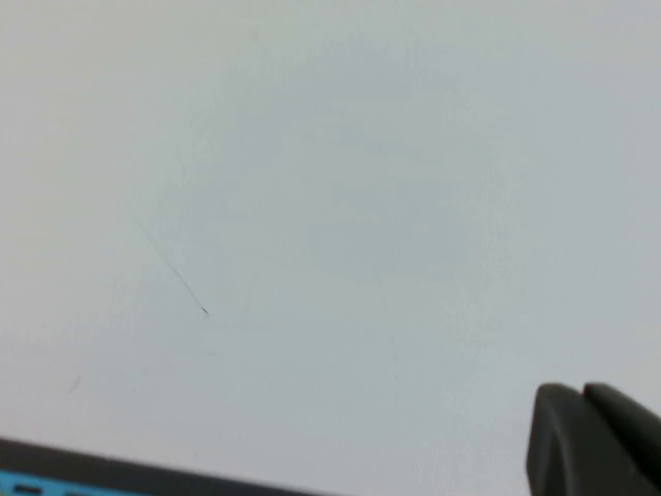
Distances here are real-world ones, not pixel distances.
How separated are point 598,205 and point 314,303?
0.303 m

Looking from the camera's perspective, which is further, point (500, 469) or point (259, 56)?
point (500, 469)

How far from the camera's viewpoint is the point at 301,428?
2.254ft

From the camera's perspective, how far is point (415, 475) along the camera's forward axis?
2.290ft

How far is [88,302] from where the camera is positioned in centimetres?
65.1

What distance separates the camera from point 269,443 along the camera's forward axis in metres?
0.694

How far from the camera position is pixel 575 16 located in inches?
23.47

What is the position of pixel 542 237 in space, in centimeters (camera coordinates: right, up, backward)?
(22.4, 1.9, -63.6)

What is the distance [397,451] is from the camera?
690mm

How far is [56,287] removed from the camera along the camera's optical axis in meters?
0.647

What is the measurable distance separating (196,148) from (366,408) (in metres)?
0.328

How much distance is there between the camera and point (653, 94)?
0.617 metres

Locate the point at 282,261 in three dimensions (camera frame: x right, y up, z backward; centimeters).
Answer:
(-4.1, -0.7, -64.1)

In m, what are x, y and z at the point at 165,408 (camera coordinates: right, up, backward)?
(-0.169, -0.166, -0.680)

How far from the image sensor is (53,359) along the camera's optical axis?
66.0cm

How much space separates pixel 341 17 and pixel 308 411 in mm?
406

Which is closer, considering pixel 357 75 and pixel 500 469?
pixel 357 75

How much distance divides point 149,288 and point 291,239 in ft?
0.518

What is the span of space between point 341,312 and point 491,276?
15.9 cm

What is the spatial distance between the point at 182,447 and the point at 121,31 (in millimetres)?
437
